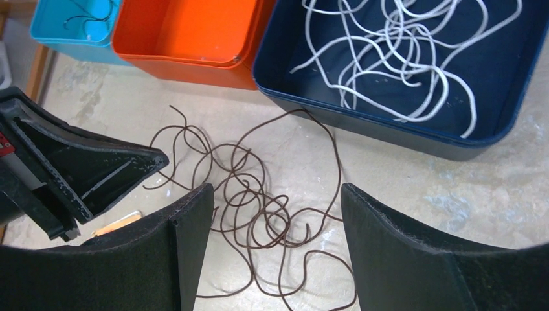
the orange tray at (189, 40) vs the blue bin at (494, 65) closer to fingers: the blue bin
